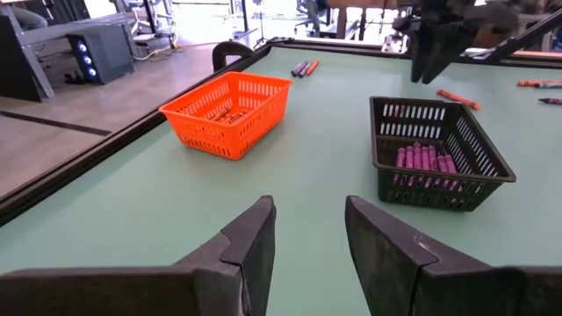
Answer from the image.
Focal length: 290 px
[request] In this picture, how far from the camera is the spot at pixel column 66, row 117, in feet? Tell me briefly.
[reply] Approximately 6.9 feet.
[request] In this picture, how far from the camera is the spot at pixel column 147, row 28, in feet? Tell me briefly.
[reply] Approximately 11.4 feet.
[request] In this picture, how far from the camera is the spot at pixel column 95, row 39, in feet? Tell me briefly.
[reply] Approximately 8.1 feet.
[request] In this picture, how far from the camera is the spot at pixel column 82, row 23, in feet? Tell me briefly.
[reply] Approximately 8.2 feet.
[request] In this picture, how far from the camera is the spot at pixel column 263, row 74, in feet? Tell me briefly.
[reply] Approximately 2.0 feet.
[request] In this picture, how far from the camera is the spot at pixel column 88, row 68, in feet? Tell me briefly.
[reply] Approximately 8.4 feet.
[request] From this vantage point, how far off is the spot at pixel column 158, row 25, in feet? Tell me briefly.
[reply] 11.4 feet.
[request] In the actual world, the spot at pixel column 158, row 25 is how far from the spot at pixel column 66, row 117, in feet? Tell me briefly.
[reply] My estimate is 6.3 feet.
